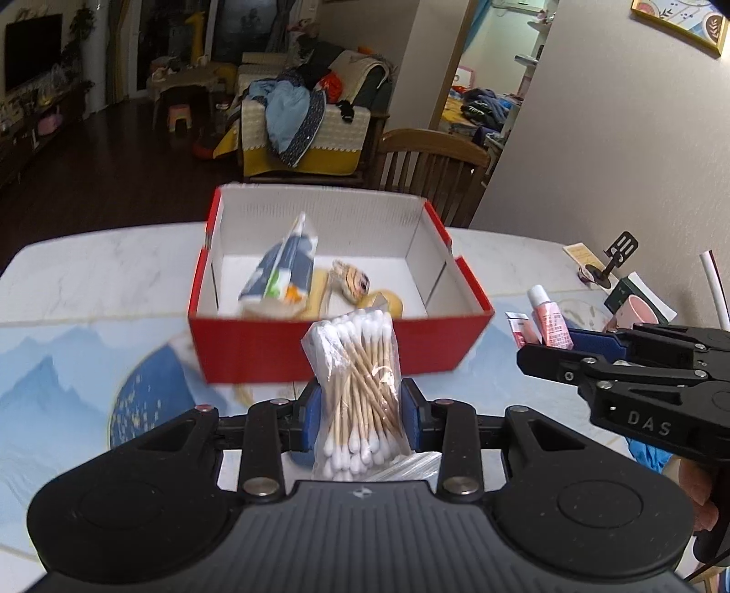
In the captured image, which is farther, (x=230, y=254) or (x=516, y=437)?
(x=230, y=254)

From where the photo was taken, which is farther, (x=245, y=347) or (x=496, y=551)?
(x=245, y=347)

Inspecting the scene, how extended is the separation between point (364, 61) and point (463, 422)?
81.42 inches

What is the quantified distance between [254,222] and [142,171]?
220.5 cm

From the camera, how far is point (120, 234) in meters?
0.430

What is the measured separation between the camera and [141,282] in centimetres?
38.0

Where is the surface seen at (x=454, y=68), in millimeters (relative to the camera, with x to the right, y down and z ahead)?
(557, -1419, 1647)

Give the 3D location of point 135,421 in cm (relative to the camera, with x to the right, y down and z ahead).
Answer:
(-22.0, 11.3, 26.4)

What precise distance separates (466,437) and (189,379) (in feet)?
1.025

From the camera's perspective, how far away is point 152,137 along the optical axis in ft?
7.563

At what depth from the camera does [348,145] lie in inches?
69.29

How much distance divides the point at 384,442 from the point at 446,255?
0.995ft

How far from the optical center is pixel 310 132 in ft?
5.140

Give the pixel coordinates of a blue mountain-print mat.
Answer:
[68, 365]

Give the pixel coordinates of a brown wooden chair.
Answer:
(429, 159)

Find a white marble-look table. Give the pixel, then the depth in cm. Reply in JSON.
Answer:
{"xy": [91, 273], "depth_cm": 36.7}

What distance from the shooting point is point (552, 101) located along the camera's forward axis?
792mm

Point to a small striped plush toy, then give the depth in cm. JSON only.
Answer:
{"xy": [351, 281], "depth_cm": 41.6}

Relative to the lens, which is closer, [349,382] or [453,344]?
[349,382]

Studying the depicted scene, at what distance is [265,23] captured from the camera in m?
3.071

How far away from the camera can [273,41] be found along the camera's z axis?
3279 mm
